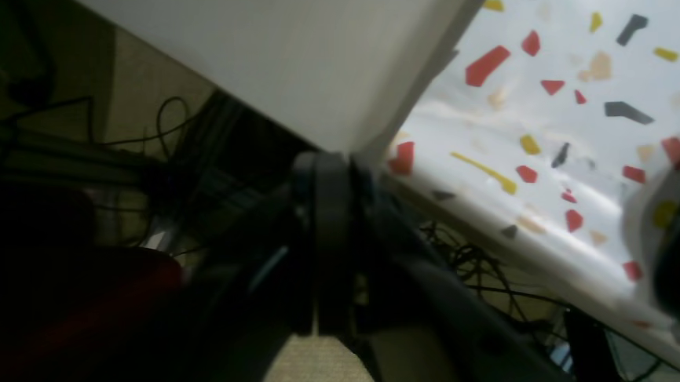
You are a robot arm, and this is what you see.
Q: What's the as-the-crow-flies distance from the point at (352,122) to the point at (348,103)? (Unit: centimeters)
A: That's roughly 0.9 cm.
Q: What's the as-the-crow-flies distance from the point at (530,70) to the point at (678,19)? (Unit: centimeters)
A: That's roughly 6.6 cm.
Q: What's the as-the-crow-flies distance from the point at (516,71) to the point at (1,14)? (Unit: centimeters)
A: That's roughly 128.1 cm.
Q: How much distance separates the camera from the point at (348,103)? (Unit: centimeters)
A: That's 19.7 cm.
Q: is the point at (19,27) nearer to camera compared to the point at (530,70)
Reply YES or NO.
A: NO
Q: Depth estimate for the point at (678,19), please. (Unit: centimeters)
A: About 18.5 cm.
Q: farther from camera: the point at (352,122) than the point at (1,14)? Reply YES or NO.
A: NO
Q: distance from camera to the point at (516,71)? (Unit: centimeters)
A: Depth: 18.3 cm.
